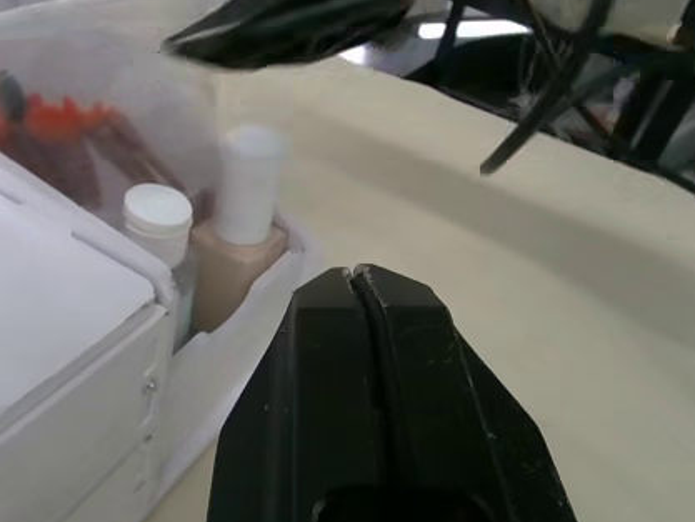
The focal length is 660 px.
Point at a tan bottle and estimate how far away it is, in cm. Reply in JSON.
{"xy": [239, 240], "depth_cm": 26.9}
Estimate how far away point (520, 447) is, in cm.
6.2
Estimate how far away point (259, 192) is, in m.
0.261
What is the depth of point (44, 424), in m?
0.146
